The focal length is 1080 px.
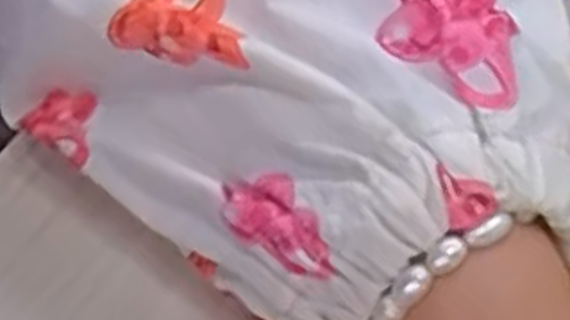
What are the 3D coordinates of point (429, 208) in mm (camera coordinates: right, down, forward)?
(25, 8, 183)

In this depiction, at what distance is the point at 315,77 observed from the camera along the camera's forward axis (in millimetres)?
195

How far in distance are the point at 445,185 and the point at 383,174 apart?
0.011 meters

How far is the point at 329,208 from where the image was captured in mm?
191

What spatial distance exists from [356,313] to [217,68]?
54 mm

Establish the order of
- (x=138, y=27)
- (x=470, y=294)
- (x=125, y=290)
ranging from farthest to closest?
1. (x=125, y=290)
2. (x=138, y=27)
3. (x=470, y=294)

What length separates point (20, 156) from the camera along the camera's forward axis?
26.4cm

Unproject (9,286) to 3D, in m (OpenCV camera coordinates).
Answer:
(-0.060, 0.028, 0.242)

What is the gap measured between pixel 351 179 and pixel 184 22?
1.77 inches

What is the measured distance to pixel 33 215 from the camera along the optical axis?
0.254 m

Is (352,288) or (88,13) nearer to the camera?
(352,288)

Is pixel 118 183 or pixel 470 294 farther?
pixel 118 183

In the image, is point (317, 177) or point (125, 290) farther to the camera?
point (125, 290)

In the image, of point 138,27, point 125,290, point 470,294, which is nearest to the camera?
point 470,294

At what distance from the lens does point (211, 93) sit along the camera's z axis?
21.3 cm

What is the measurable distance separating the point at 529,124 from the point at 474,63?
15 millimetres

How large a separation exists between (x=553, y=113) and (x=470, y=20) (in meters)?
0.023

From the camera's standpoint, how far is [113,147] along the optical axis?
0.724 feet

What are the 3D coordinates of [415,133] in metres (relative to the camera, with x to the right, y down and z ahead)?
(0.023, -0.005, 0.187)

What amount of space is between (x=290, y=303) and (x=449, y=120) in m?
0.046

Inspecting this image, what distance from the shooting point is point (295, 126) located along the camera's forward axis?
7.84 inches

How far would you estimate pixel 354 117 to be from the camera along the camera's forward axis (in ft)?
0.623

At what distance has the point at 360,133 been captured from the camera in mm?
190
